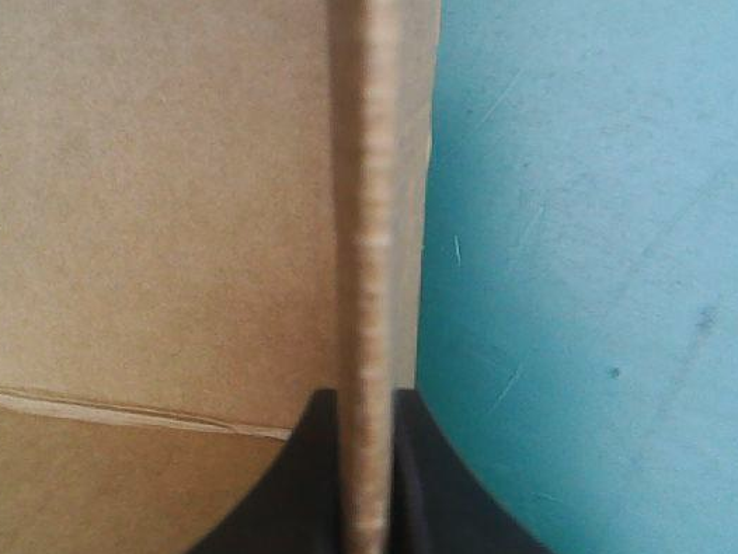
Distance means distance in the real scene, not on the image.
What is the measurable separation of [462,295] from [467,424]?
2.03 inches

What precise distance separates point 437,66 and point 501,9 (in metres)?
0.03

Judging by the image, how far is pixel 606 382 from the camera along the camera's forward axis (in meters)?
0.27

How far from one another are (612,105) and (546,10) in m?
0.05

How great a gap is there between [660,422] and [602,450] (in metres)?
0.02

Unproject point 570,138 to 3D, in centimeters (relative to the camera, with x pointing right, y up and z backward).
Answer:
(8.0, 5.5, -27.5)

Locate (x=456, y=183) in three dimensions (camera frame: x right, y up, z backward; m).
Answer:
(0.036, 0.039, -0.283)

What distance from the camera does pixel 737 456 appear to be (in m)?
0.26

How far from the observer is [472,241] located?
11.07 inches

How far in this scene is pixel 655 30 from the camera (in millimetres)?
270

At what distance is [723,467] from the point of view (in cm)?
26.3

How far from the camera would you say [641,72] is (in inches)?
10.66

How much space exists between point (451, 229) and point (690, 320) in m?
0.10

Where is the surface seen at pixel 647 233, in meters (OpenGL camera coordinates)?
(0.107, 0.017, -0.269)

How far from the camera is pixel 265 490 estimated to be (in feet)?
0.28

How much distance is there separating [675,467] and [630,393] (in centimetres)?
3.1

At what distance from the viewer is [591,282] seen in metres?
0.27

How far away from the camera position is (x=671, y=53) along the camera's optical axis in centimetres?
26.9
